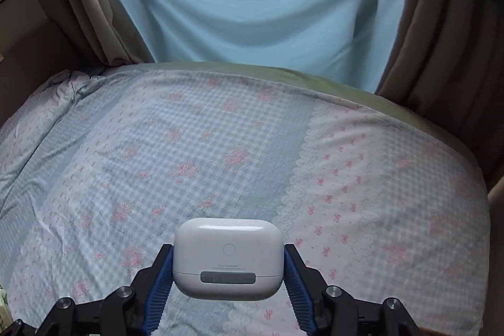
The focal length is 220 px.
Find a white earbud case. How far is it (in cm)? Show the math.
Position in the image: (227, 258)
Opposite edges: (173, 258), (284, 261)
Size in pixels = sqrt((284 - 173)^2 + (261 - 258)^2) = 111 px
Physical size ≈ 5.5 cm
Depth = focal length * physical size / size in pixels = 220 * 5.5 / 111 = 10.9 cm
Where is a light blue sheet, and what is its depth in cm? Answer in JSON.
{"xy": [244, 9], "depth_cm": 59.5}
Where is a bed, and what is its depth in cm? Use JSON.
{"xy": [190, 150], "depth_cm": 45.8}
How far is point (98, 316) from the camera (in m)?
0.06
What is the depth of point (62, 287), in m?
0.34
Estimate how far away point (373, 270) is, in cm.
27.8
